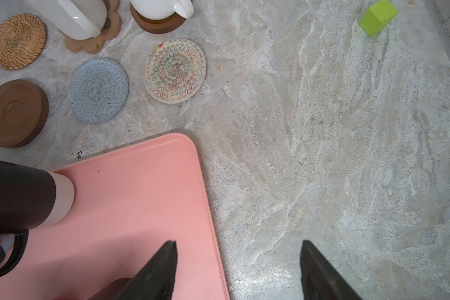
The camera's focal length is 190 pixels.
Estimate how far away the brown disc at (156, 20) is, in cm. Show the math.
Actual span: about 8.3 cm
Opposite edges: (132, 15), (178, 26)
Span in pixels = sqrt((178 - 132)^2 + (26 - 15)^2) = 47 px
Depth = focal length * actual span / span in pixels = 190 * 8.3 / 47 = 33.6 cm
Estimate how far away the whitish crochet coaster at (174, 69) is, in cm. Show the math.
Actual span: about 10.5 cm
Opposite edges: (175, 39), (175, 103)
Span in pixels = 103 - 39 = 64 px
Depth = focal length * actual span / span in pixels = 190 * 10.5 / 64 = 31.2 cm
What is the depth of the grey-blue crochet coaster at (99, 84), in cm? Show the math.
Actual span: about 10.7 cm
Opposite edges: (89, 123), (107, 58)
Span in pixels = sqrt((107 - 89)^2 + (123 - 58)^2) = 67 px
Depth = focal length * actual span / span in pixels = 190 * 10.7 / 67 = 30.3 cm
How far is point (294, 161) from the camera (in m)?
0.277
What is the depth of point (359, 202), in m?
0.260
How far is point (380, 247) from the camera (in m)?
0.249
